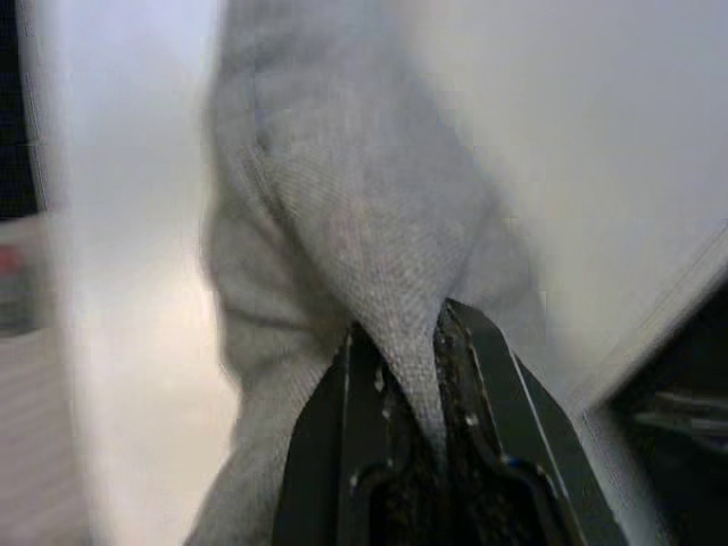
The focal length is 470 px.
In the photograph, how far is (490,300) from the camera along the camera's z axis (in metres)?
0.118

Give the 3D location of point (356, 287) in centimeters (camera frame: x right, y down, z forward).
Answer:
(-0.2, 0.3, 7.5)

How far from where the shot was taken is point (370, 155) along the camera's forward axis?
0.098m

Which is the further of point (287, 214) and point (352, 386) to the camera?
point (287, 214)

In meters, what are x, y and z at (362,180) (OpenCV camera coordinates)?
(-0.001, -0.018, 0.090)

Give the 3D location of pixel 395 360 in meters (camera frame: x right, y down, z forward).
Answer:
(0.004, 0.013, 0.069)

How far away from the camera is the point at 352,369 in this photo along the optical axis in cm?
7.0

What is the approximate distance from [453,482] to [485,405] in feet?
0.037

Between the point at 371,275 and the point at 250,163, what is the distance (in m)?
0.053

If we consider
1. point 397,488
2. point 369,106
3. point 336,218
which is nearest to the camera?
point 397,488

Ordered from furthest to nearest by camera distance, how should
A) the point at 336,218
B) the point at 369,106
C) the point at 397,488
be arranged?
1. the point at 369,106
2. the point at 336,218
3. the point at 397,488

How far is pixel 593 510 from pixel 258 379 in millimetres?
86

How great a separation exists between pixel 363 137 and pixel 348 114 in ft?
0.034

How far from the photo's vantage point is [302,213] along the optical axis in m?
0.092

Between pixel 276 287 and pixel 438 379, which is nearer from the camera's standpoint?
pixel 438 379

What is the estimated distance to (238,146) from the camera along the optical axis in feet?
0.376

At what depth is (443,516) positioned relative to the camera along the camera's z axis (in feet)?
0.204

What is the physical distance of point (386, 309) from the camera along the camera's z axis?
0.072 meters

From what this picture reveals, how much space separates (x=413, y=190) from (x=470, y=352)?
0.132 ft

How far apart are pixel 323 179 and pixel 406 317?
0.036 metres

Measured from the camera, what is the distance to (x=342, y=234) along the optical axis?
0.268ft

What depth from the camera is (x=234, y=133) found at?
0.382 ft

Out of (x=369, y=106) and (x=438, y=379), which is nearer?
(x=438, y=379)
